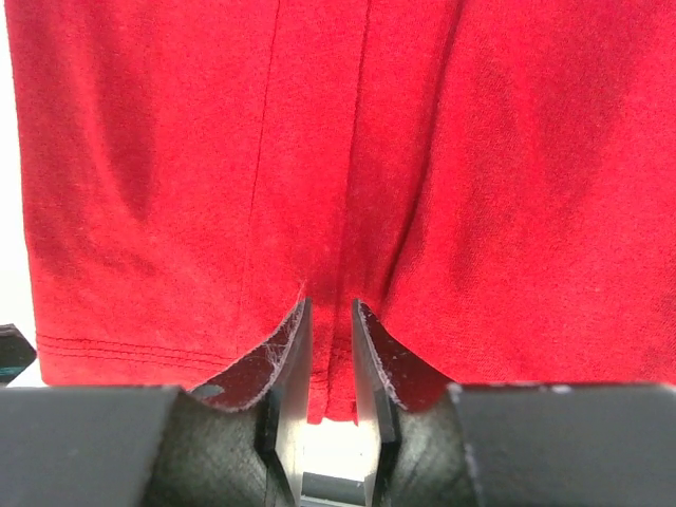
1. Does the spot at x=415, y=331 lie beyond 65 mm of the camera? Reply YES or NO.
YES
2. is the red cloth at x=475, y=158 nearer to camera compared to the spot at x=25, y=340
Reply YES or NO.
YES
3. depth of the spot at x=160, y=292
160 mm
